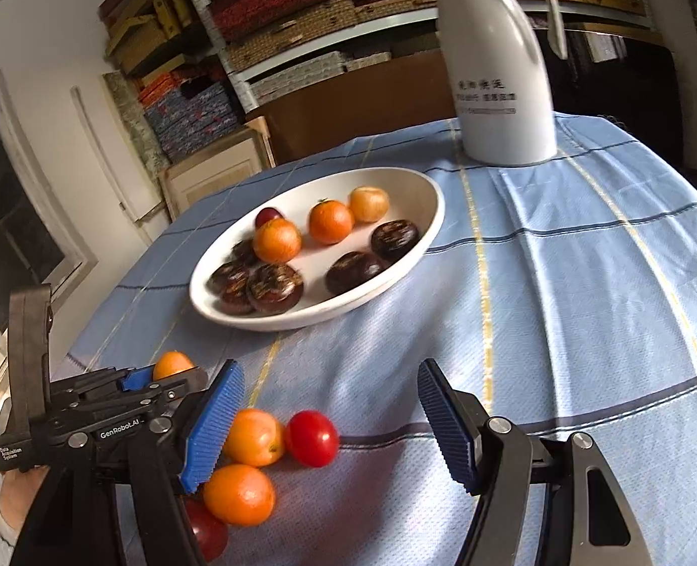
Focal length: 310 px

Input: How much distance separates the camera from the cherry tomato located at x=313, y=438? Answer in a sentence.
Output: Its depth is about 13.8 centimeters.
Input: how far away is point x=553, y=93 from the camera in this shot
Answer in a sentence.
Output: It's about 78.3 centimeters away.
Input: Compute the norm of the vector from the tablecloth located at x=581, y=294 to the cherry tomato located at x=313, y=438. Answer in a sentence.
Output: My estimate is 19.1 centimeters.
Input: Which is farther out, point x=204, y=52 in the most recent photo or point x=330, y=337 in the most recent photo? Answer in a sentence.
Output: Point x=204, y=52 in the most recent photo is more distant.
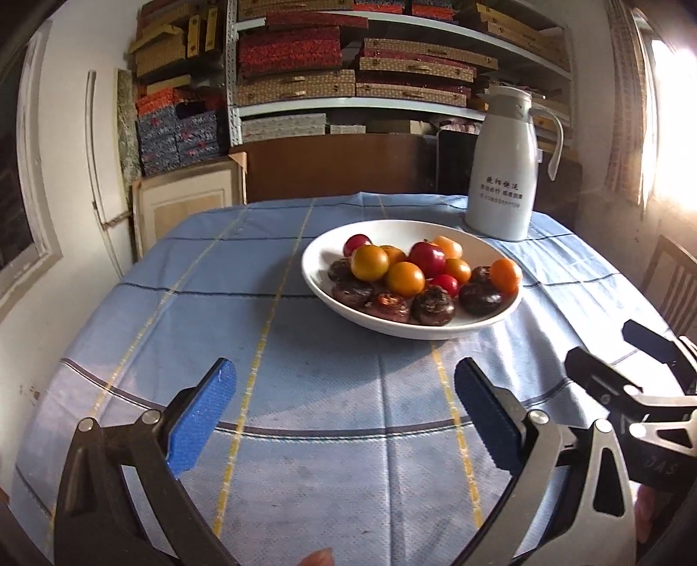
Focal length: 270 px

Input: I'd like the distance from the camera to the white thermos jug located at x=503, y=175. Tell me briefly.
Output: Somewhere near 38.2 centimeters.
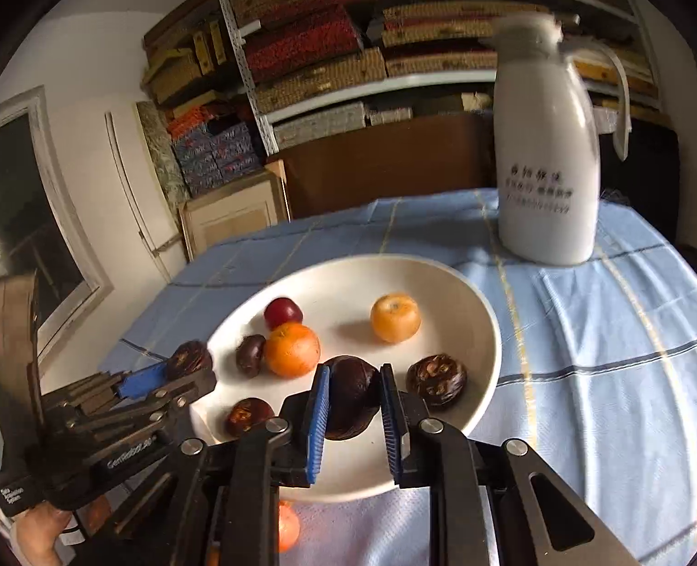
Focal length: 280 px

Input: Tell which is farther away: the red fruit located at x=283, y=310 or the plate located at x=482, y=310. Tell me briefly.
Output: Farther: the red fruit
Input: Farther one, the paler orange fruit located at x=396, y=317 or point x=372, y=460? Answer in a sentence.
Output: The paler orange fruit located at x=396, y=317 is the more distant one.
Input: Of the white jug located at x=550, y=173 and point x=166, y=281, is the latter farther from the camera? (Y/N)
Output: Y
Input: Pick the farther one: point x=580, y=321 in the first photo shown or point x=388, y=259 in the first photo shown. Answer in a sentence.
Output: The farther one is point x=388, y=259 in the first photo shown.
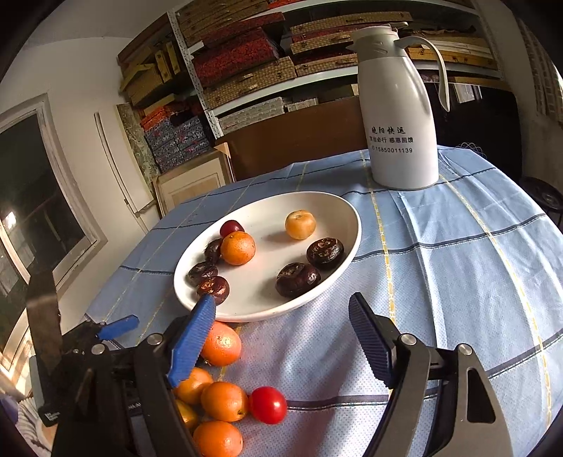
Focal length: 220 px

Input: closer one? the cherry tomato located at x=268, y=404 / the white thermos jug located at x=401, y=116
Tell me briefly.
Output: The cherry tomato, by the look of it.
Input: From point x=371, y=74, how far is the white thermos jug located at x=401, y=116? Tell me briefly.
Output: About 8.8 centimeters, straight-line.
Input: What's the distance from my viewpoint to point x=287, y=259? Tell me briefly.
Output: Depth: 27.1 centimeters.
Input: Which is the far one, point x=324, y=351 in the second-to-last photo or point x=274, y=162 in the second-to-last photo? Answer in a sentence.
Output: That would be point x=274, y=162 in the second-to-last photo.
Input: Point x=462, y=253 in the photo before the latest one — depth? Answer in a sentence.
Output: It's about 33.3 centimeters away.
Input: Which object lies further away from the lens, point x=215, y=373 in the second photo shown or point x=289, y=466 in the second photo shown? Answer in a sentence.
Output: The farther one is point x=289, y=466 in the second photo shown.
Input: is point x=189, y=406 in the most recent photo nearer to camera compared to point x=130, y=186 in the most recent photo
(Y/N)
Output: Y
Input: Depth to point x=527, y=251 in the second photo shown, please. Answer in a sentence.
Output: Point x=527, y=251 in the second photo shown sits about 40.0 centimeters away.
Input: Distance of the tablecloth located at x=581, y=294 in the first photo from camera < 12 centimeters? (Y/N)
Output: N
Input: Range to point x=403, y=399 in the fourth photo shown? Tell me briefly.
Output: Roughly 4.2 centimeters.
